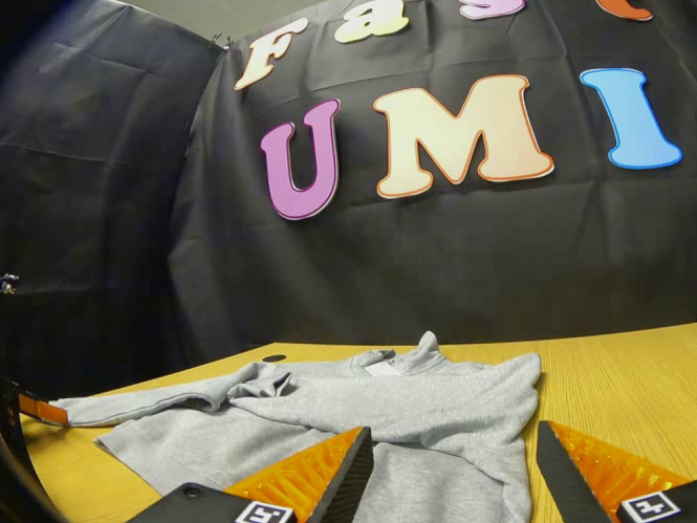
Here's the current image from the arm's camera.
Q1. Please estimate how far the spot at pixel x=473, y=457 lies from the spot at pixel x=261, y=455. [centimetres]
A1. A string stretched from the spot at pixel x=473, y=457 to the spot at pixel x=261, y=455 would measure 18.8 cm.

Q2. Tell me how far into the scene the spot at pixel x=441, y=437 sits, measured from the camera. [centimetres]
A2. In this image, the depth of the spot at pixel x=441, y=437 is roughly 23.9 cm.

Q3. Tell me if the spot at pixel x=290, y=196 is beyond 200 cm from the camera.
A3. no

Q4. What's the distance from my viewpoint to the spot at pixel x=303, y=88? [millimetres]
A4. The range from the camera to the spot at pixel x=303, y=88 is 857 mm.

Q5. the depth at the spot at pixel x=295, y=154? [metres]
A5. The distance from the camera to the spot at pixel x=295, y=154 is 0.859 m.

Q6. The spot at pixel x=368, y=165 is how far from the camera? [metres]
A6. The distance between the lens and the spot at pixel x=368, y=165 is 0.741 m.

